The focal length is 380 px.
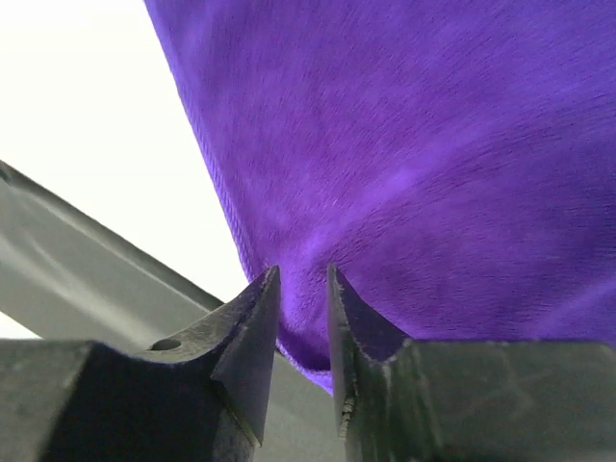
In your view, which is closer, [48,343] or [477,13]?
[48,343]

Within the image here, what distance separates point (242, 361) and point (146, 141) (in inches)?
5.73

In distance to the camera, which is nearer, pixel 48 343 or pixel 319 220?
pixel 48 343

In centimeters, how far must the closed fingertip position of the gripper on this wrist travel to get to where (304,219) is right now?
3.0

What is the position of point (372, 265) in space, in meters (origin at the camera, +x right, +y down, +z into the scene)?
(0.025, 0.016, 0.169)

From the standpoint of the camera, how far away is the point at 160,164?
0.19 meters

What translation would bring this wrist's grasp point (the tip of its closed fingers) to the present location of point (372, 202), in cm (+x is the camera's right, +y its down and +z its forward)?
(2.9, -3.0, 1.0)

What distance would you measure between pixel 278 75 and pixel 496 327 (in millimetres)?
140

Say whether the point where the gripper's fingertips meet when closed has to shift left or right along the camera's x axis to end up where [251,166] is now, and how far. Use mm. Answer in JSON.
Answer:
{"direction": "left", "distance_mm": 23}

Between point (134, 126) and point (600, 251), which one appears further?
point (134, 126)

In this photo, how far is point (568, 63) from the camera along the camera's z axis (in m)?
0.12

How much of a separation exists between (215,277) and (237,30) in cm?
12.5

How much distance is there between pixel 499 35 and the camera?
0.12 metres

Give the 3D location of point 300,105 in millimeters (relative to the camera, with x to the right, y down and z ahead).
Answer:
(-6, -50, 153)

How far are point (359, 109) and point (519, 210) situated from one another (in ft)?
0.24

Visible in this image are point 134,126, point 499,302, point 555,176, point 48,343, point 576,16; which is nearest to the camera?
point 48,343

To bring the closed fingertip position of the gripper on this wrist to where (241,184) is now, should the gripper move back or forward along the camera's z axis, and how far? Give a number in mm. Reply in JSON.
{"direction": "forward", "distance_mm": 25}

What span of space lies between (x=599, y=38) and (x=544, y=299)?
9.5 centimetres

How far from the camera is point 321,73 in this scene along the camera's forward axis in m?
0.15

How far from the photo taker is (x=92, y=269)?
0.782 feet

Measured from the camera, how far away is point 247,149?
168 mm

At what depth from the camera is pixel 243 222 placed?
0.587ft

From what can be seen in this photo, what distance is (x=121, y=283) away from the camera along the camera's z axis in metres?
0.23

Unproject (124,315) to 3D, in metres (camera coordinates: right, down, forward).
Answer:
(-0.125, 0.056, 0.245)

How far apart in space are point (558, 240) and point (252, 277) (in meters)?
0.13

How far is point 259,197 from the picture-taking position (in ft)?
0.57

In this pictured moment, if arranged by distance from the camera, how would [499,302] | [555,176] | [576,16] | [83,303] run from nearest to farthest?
1. [576,16]
2. [555,176]
3. [499,302]
4. [83,303]
